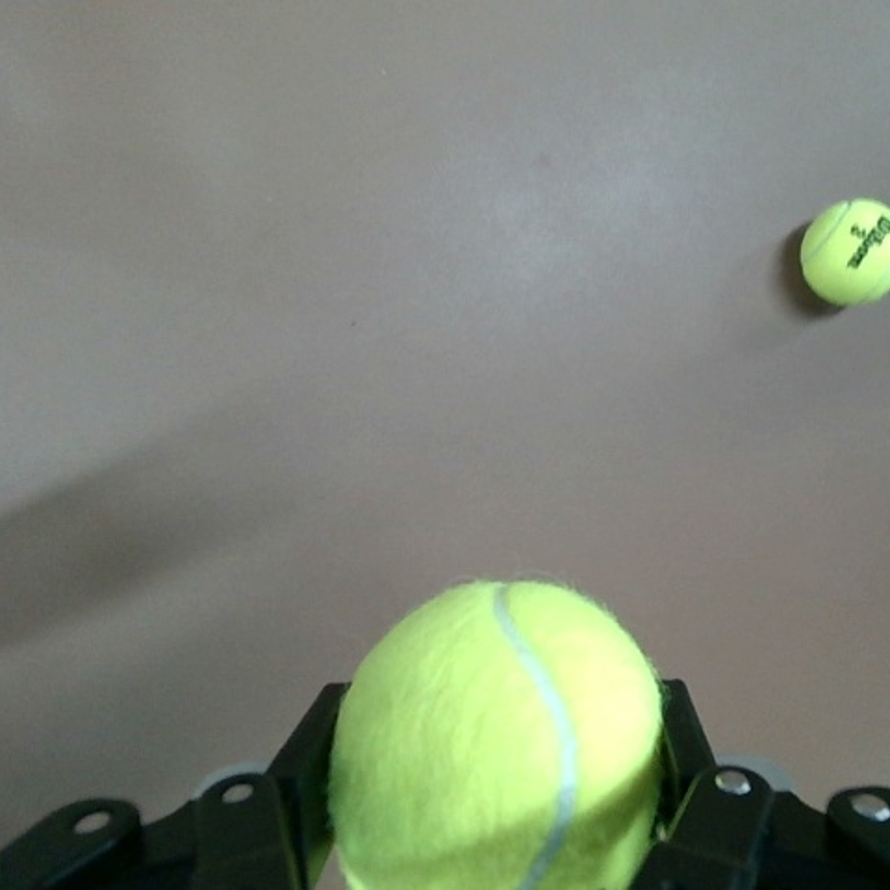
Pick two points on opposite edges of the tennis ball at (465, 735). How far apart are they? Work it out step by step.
Physical span ≈ 5.8 cm
Edge pixels: (334, 735), (659, 735)
Span in the image = 659 - 334 = 325 px
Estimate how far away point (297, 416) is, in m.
0.44
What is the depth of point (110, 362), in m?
0.42
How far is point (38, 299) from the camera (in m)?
0.40
